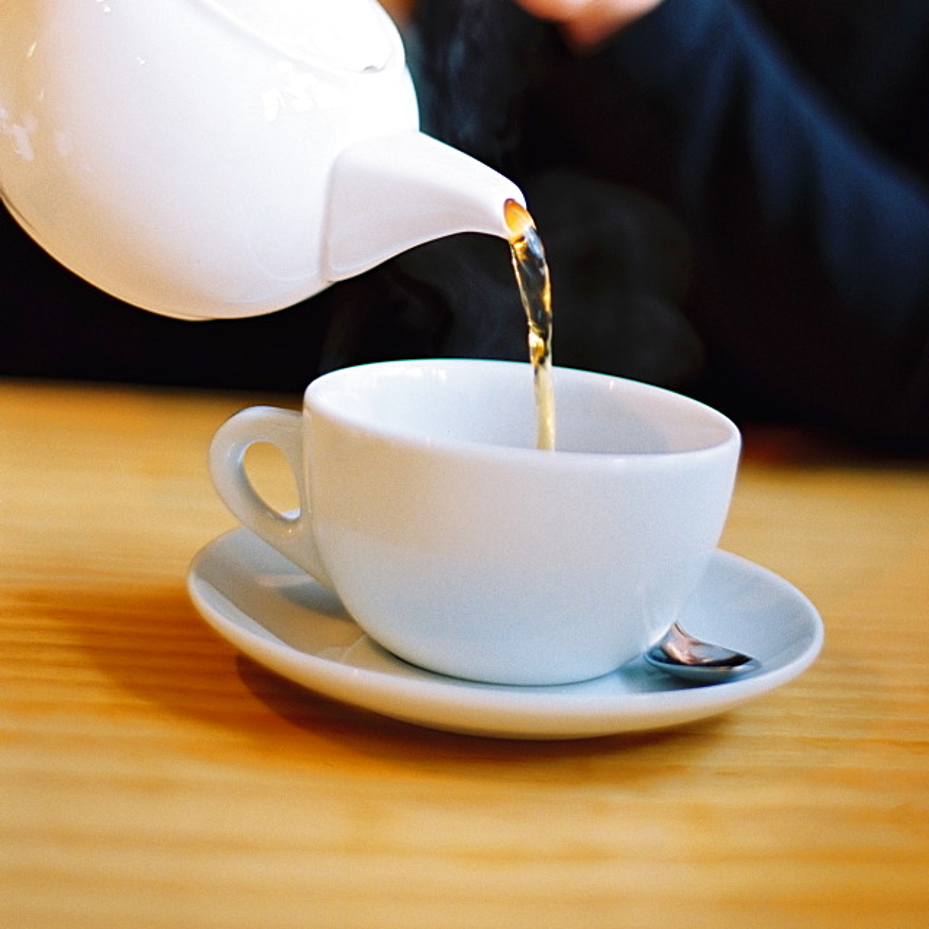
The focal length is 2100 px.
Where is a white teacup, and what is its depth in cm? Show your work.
Location: (493, 512)
Edge pixels: (215, 477), (715, 538)
Span in the image = √((715 − 215)² + (538 − 477)²) = 504 px
Physical span ≈ 12.1 cm
Distance from the camera = focal length × physical span ÷ span in the image = 2100 × 12.1 ÷ 504 = 50.4 cm
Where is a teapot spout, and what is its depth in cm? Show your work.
Location: (407, 200)
Edge pixels: (326, 219), (507, 180)
Span in the image = √((507 − 326)² + (219 − 180)²) = 185 px
Physical span ≈ 4.6 cm
Distance from the camera = focal length × physical span ÷ span in the image = 2100 × 4.6 ÷ 185 = 52.2 cm
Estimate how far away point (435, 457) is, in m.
0.487
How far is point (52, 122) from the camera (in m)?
0.512
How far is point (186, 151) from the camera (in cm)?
50.6
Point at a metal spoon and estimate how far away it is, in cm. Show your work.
Location: (696, 657)
Edge pixels: (650, 648), (758, 665)
Span in the image = √((758 − 650)² + (665 − 648)²) = 109 px
Physical span ≈ 2.8 cm
Distance from the camera = focal length × physical span ÷ span in the image = 2100 × 2.8 ÷ 109 = 53.9 cm
